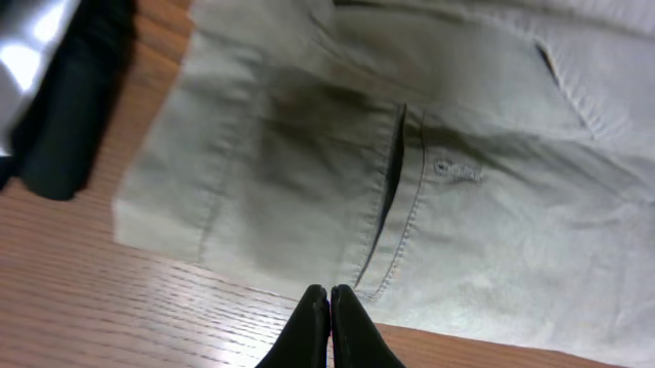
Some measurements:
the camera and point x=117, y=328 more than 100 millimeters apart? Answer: Yes.
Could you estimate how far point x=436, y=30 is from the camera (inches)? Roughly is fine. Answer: Its depth is about 7 inches.
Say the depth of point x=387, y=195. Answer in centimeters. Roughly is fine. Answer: Close to 19 centimeters.
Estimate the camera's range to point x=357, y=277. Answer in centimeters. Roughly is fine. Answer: It's about 19 centimeters away.
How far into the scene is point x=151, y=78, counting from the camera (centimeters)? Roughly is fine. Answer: Its depth is about 17 centimeters.
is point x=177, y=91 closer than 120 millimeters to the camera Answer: No.
